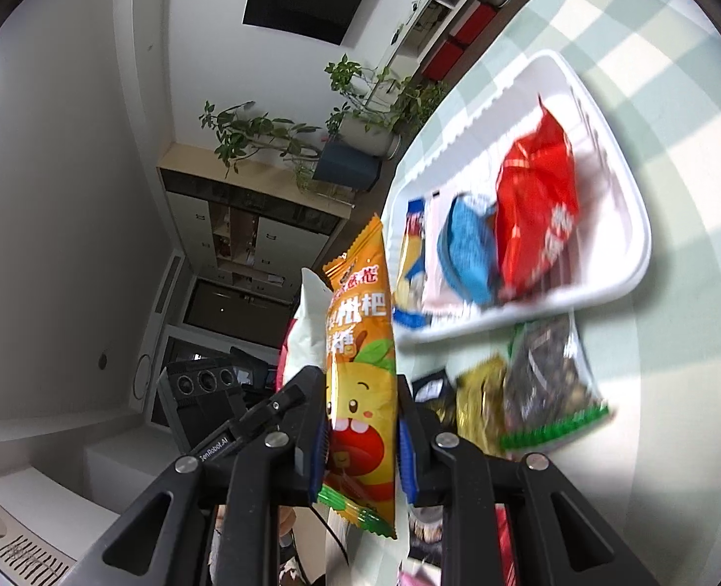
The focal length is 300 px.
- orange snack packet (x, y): (361, 358)
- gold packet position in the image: (480, 402)
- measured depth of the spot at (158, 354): 3.95 m
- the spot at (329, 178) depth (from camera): 2.45 m
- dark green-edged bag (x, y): (548, 384)
